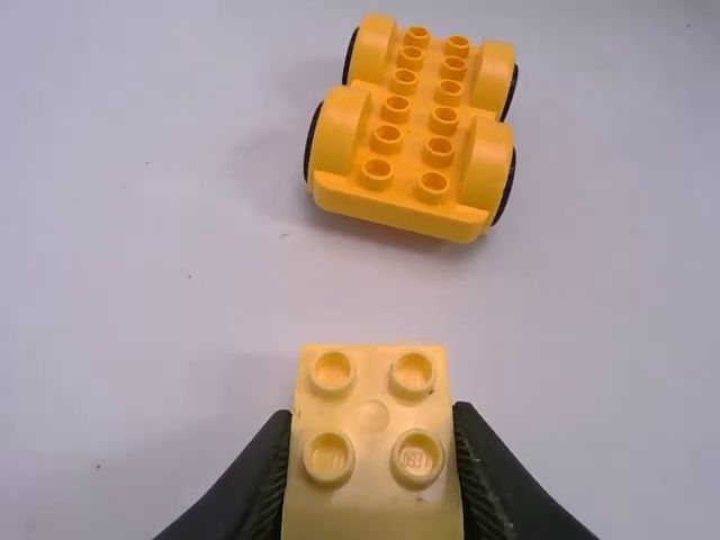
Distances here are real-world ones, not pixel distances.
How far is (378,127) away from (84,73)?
0.122 meters

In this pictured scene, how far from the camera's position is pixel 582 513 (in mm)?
104

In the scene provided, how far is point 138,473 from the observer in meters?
0.096

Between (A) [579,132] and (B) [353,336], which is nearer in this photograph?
(B) [353,336]

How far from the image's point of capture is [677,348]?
0.133 meters

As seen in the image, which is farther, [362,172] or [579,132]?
[579,132]

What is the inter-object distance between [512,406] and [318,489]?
0.059 metres

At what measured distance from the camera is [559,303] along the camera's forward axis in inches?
5.38

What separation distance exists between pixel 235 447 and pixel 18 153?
0.121 meters

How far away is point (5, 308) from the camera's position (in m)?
0.112

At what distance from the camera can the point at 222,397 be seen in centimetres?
10.8

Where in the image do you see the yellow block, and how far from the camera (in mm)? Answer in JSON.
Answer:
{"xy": [371, 495], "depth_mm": 80}

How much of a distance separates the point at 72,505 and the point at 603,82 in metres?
0.258

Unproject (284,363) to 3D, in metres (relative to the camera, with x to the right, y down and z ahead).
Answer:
(-0.022, 0.023, 0.114)

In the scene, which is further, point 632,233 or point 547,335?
point 632,233

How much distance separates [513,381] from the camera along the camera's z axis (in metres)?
0.120

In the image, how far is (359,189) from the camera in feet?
0.407

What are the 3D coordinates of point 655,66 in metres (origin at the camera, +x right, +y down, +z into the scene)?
(0.150, -0.109, 0.229)
